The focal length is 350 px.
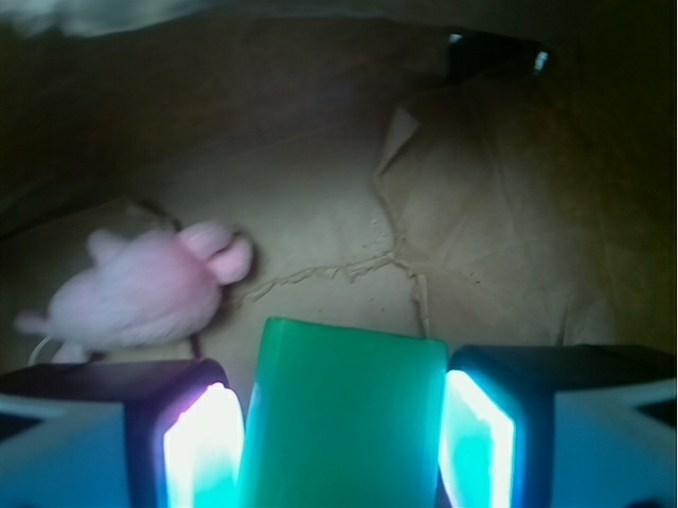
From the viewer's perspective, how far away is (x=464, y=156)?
179 mm

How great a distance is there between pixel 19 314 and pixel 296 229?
0.490ft

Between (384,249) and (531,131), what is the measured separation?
0.107 meters

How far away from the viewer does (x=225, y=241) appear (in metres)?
0.157

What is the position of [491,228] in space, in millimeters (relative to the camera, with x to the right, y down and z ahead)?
(87, -16, 177)

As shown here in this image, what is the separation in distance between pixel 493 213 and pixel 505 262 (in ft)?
0.086

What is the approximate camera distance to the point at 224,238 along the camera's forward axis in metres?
0.156

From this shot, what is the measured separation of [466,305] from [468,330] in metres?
0.013

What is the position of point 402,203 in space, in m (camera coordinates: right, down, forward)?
(0.041, -0.028, 0.178)

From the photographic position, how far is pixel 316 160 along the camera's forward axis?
7.15 inches

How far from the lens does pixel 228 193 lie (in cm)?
17.9

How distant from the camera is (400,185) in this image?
0.179m

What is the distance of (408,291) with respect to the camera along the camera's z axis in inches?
6.85

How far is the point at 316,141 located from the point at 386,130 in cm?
3.8

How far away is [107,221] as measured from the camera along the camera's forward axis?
174 millimetres

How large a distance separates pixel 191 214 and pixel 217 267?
3.9 cm

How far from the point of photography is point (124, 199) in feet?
0.578

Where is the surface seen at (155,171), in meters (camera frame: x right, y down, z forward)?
(-0.087, -0.045, 0.179)
